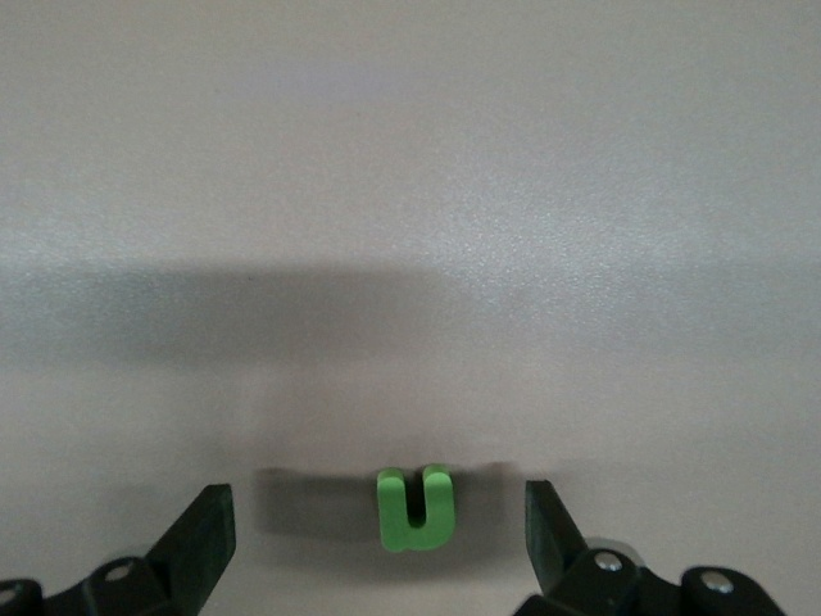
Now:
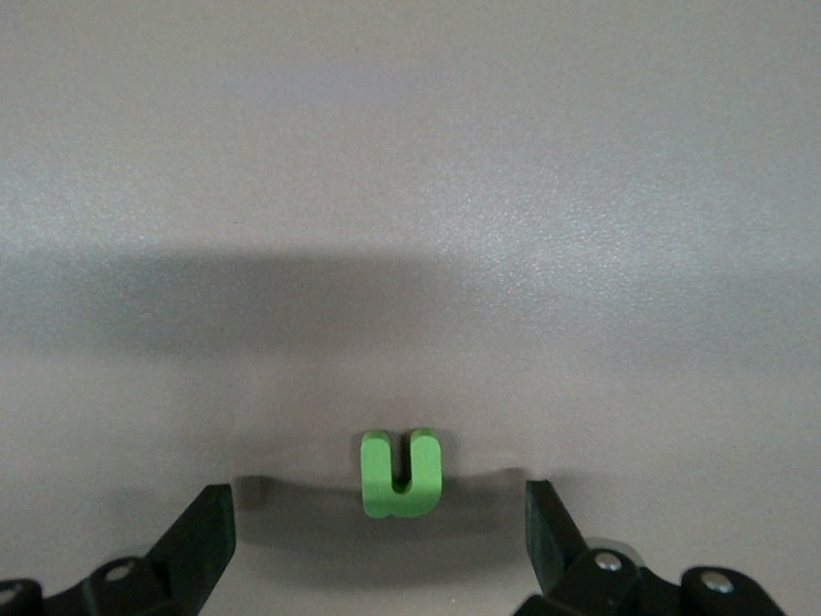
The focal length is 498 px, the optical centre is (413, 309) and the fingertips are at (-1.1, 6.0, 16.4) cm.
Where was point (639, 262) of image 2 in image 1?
[632, 259]
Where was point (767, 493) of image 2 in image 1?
[763, 484]
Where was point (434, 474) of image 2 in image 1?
[447, 507]
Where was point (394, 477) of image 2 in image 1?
[409, 511]
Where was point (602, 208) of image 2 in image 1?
[594, 209]
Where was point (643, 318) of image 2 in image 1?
[636, 313]
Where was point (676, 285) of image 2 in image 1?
[670, 279]
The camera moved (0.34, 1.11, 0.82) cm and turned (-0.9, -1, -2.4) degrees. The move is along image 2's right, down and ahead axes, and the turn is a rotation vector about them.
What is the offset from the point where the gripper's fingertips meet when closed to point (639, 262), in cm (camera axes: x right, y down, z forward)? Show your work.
In image 1: (632, 259)
Lens distortion: small
With the camera's turn undone = (632, 259) rotated by (0.9, 1, 2.4) degrees = (645, 260)
Disparity in x = 645 - 639 = 6 px, too small to triangulate
Estimated depth ≈ 14.9 cm
Right of the camera = (x - centre x) × depth / focal length = (639 - 413) × 14.9 / 498 = 6.8 cm
Down from the camera = (y - centre y) × depth / focal length = (262 - 309) × 14.9 / 498 = -1.4 cm
Offset = (right, down, depth) - fingertips = (6.8, -1.4, 14.9) - (-1.1, 6.0, 16.4) = (7.9, -7.4, -1.5) cm
Between the fingers? no
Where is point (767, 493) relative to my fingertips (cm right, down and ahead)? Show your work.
In image 1: (763, 484)
Lens distortion: small
With the camera's turn undone = (763, 484) rotated by (0.9, 1, 2.4) degrees = (767, 492)
Disparity in y = 492 - 493 = -1 px, too small to triangulate
Estimated depth ≈ 15.6 cm
Right of the camera ≈ 11.3 cm
Down from the camera ≈ 5.8 cm
Offset = (right, down, depth) - fingertips = (11.3, 5.8, 15.6) - (-1.1, 6.0, 16.4) = (12.4, -0.2, -0.8) cm
Between the fingers? no
